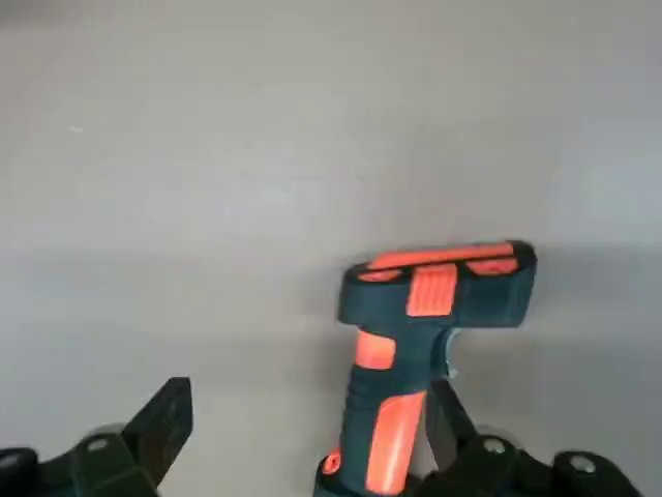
- the point at (x=81, y=343) distance from lens (centimeters): 31.0
- the black-and-orange scanner @ (x=395, y=446) depth (from camera) (centimeters): 23.3
- line length the point at (x=241, y=85) to the black-and-orange scanner @ (x=395, y=446) (centimeters): 25.3
